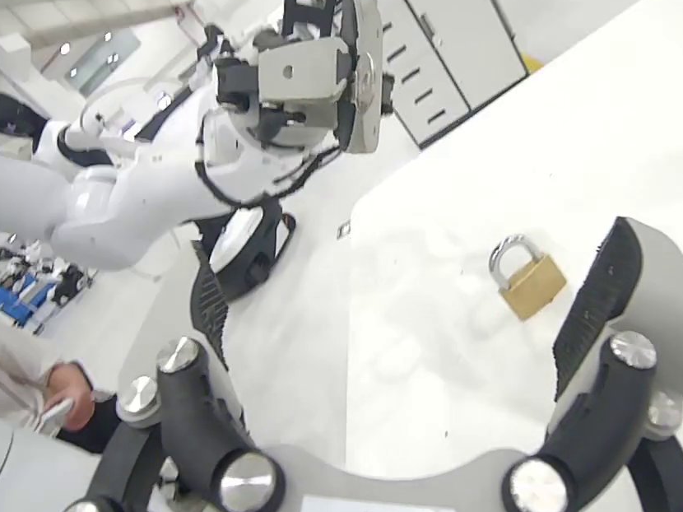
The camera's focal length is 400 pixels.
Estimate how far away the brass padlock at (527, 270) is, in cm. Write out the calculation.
Actual size: about 4.1 cm
Edge pixels: (499, 292), (546, 256)
Apparent size = sqrt((546 - 499)^2 + (292 - 256)^2) = 59 px
Depth = focal length * actual size / apparent size = 400 * 4.1 / 59 = 27.8 cm
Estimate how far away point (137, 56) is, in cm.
530.7
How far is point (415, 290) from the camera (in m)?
0.384
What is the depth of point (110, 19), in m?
5.052
